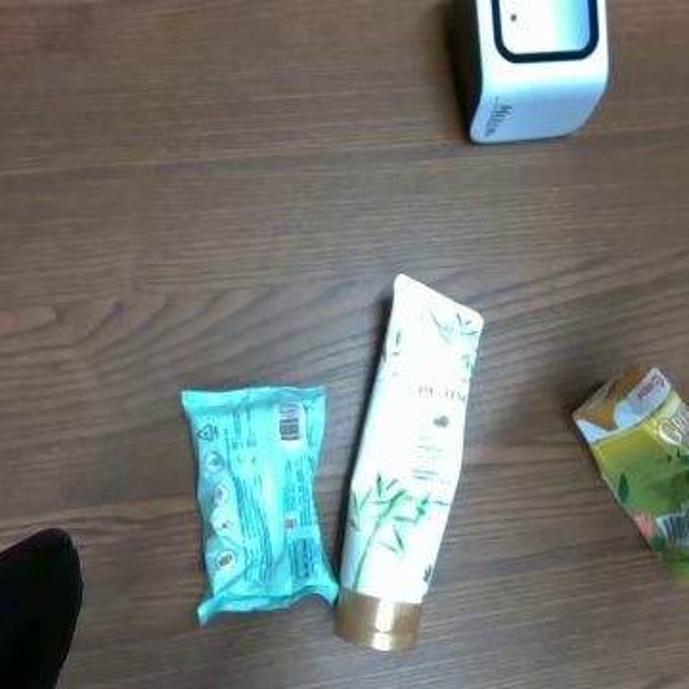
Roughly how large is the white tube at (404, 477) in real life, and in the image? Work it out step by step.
True span ~ 20.9 cm
Edges: (368, 646), (444, 297)
Span in the image = sqrt((444 - 368)**2 + (646 - 297)**2) = 357 px
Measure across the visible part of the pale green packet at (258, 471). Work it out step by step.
True span ~ 12.7 cm
Edges: (253, 388), (268, 610)
Span in the image = sqrt((268 - 253)**2 + (610 - 388)**2) = 223 px
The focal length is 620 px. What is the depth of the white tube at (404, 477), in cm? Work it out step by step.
Depth = focal length * true span / span in the image = 620 * 20.9 / 357 = 36.3 cm
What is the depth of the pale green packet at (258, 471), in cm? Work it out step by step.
Depth = focal length * true span / span in the image = 620 * 12.7 / 223 = 35.3 cm
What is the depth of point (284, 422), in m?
0.369
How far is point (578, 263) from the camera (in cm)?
44.6
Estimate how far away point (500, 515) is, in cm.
40.3
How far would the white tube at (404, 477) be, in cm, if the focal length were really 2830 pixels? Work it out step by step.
Depth = focal length * true span / span in the image = 2830 * 20.9 / 357 = 165.7 cm
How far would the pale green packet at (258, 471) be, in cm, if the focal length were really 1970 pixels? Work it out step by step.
Depth = focal length * true span / span in the image = 1970 * 12.7 / 223 = 112.2 cm
